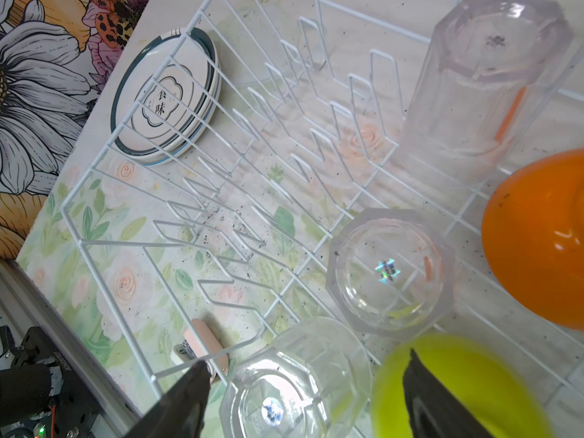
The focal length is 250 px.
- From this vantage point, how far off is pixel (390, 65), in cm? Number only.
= 28.9
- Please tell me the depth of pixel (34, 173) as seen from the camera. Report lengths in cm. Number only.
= 53.2
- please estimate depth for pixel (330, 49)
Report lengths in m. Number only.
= 0.329
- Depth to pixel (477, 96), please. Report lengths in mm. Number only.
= 139
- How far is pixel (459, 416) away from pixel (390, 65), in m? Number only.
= 0.318
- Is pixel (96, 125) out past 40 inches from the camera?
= no
